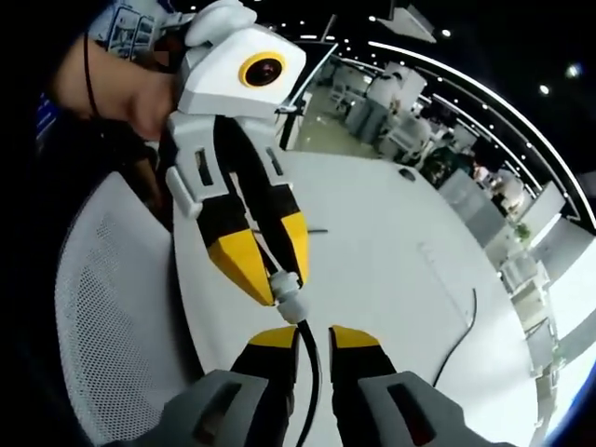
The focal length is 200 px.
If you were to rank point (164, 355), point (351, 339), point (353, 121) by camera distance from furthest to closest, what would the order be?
point (353, 121), point (164, 355), point (351, 339)

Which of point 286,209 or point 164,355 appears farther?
point 164,355

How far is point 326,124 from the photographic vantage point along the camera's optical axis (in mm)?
3180

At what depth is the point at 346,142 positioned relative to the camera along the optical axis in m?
2.88

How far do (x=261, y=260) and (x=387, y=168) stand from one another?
0.88 meters

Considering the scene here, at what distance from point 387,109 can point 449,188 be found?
2433 millimetres

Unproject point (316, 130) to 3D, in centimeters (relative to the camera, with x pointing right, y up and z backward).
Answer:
(14.9, 158.1, -280.7)

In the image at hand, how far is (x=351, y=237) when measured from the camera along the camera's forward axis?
0.43 meters

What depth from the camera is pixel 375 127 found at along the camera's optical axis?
279.3 centimetres

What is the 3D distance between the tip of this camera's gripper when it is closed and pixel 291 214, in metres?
0.07

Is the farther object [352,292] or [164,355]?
[352,292]

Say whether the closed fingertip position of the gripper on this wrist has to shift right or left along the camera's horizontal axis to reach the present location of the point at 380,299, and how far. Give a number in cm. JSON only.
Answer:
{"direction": "right", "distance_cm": 13.9}

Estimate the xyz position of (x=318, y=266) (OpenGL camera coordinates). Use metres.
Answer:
(0.021, -0.064, -0.352)

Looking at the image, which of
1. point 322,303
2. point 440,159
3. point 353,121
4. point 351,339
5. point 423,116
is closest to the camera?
point 351,339

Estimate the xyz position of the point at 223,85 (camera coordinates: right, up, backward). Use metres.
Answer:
(-0.048, 0.085, -0.083)

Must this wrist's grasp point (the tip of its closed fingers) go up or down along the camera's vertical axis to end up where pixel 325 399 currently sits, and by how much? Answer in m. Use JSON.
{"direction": "down", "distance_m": 0.174}

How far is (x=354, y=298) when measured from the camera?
332 millimetres

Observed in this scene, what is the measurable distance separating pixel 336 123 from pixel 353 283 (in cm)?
379.7

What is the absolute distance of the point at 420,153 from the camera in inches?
97.08

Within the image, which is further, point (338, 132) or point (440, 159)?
point (338, 132)

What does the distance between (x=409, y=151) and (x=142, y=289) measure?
3061 millimetres

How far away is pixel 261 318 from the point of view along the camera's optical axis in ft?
0.85

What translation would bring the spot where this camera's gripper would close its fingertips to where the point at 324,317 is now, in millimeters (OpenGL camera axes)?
(24, -74, -166)

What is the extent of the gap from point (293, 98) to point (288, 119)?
0.671 ft

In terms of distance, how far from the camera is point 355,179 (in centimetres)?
62.5

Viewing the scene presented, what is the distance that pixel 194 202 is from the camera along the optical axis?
90 millimetres

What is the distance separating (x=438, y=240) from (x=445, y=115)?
316.0cm
